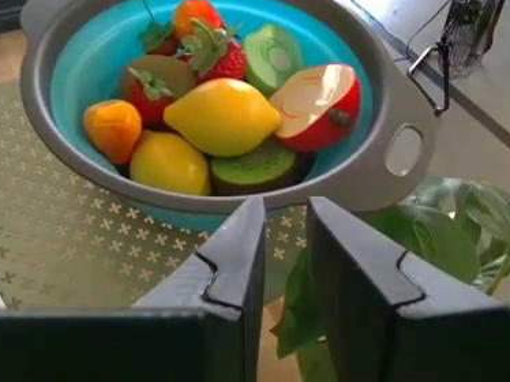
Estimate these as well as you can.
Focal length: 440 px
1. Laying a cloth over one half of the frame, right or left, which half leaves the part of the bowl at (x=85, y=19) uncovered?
right
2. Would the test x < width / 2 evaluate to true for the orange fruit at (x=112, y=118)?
yes
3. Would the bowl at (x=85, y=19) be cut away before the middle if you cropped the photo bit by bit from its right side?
no
